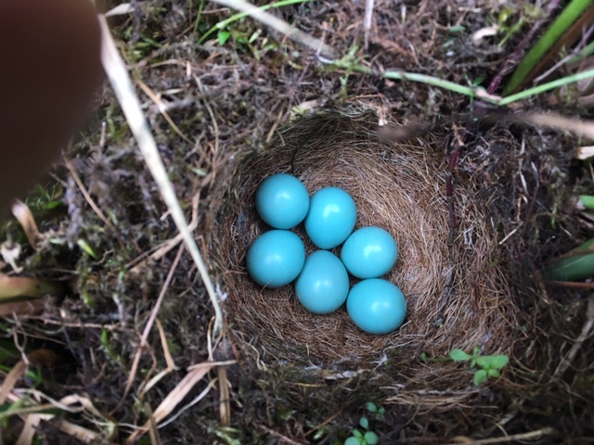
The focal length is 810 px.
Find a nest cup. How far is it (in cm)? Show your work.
Location: (420, 235)
Edge pixels: (237, 174), (510, 330)
Apparent size = √((510 − 237)² + (330 − 174)²) = 314 px
Real size ≈ 9.0 cm
Depth = focal length × real size ÷ apparent size = 810 × 9.0 ÷ 314 = 23.2 cm
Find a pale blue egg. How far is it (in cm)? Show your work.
Location: (322, 283)
Edge pixels: (319, 312), (326, 250)
Apparent size = √((326 − 319)² + (312 − 250)²) = 62 px
Real size ≈ 1.8 cm
Depth = focal length × real size ÷ apparent size = 810 × 1.8 ÷ 62 = 23.5 cm
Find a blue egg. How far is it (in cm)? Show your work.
Location: (330, 217)
Edge pixels: (323, 247), (337, 187)
Apparent size = √((337 − 323)² + (247 − 187)²) = 62 px
Real size ≈ 1.8 cm
Depth = focal length × real size ÷ apparent size = 810 × 1.8 ÷ 62 = 23.5 cm
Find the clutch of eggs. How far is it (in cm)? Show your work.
Location: (324, 264)
Edge pixels: (257, 194), (402, 322)
Apparent size = √((402 − 257)² + (322 − 194)²) = 193 px
Real size ≈ 5.5 cm
Depth = focal length × real size ÷ apparent size = 810 × 5.5 ÷ 193 = 23.1 cm
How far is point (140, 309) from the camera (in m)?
0.19
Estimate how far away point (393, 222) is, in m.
0.24
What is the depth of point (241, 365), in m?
0.20
